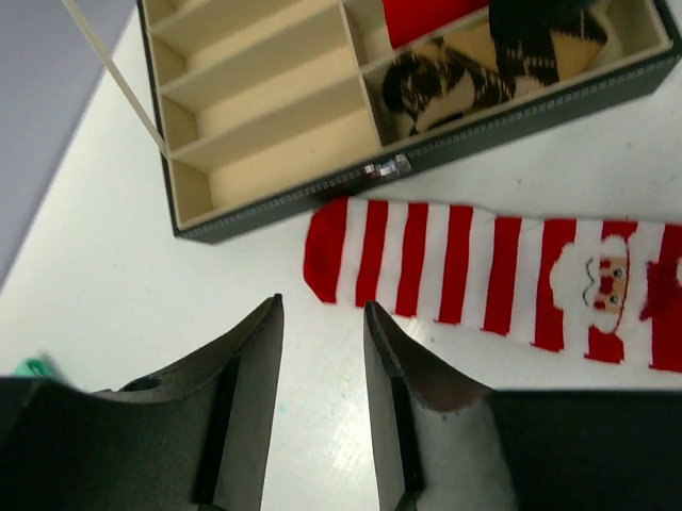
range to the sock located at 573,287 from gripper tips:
18cm
